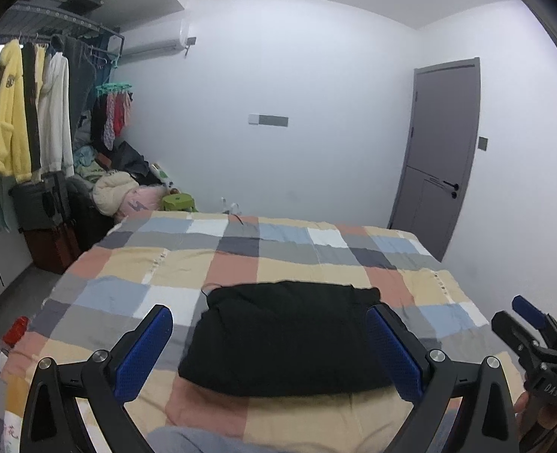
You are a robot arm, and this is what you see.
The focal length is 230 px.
Q1. Say the depth of pixel 269,190.
A: 2183 mm
B: 3358 mm
A1. A

Q2. Now find how far pixel 269,248 is from pixel 422,100.
A: 2901 mm
B: 2060 mm
C: 4085 mm
A2. B

Q3. what's the real distance pixel 427,378 to pixel 269,190
A: 4191 mm
B: 580 mm
C: 1121 mm
D: 2167 mm
A3. D

Q4. Depth of pixel 233,338 from the viewer?
A: 418 mm
B: 242 mm
A4. A

Q5. How far off is pixel 300,369 from whoever took this picture?
A: 788 mm
B: 383 mm
A5. B

